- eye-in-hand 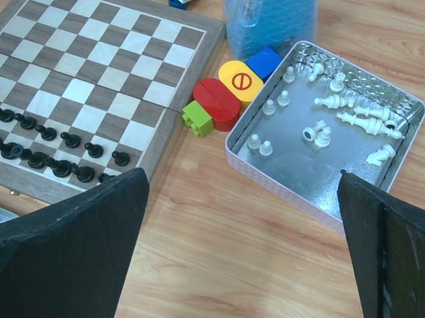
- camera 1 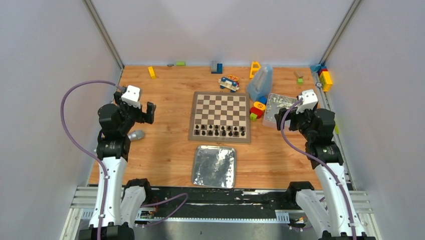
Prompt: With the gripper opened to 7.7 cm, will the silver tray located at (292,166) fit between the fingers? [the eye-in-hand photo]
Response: No

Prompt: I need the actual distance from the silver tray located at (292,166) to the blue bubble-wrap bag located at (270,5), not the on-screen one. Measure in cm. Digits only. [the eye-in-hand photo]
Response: 18.2

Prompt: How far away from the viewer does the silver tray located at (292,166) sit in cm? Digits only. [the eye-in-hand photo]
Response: 37.6

